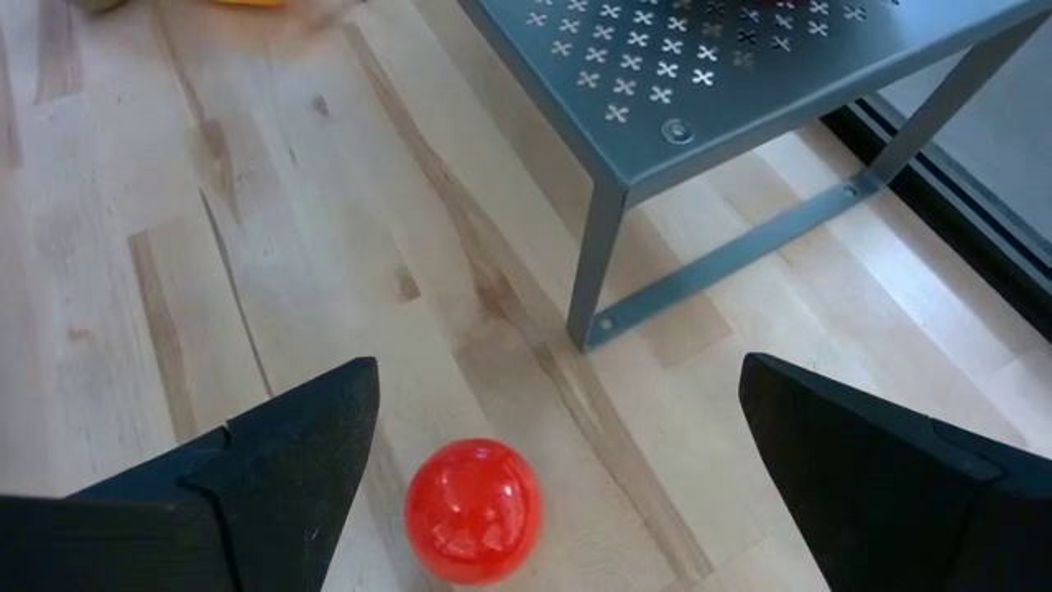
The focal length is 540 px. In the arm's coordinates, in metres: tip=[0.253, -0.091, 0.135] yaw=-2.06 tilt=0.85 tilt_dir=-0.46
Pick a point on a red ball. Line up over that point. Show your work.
Red ball: pixel (472, 500)
Going straight down, the gripper lands at: (557, 491)
Offset right in the picture ≈ -0.032 m
Offset up in the picture ≈ -0.009 m
Picture right, in the arm's axes = (cos(yaw), sin(yaw)) = (cos(-2.06), sin(-2.06)) = (-0.470, -0.883)
Picture up, in the arm's axes = (-sin(yaw), cos(yaw)) = (0.883, -0.470)
Move = offset right × picture right + offset up × picture up = -0.032 × (-0.470, -0.883) + (-0.009) × (0.883, -0.470) = (0.007, 0.032) m
New position = tip + move = (0.253, -0.091) + (0.007, 0.032) = (0.260, -0.059) m
Distance to move = √(0.007² + 0.032²) = 0.033 m
Lined up before the move (within 0.02 m)? 0.033 ≥ 0.02, so no
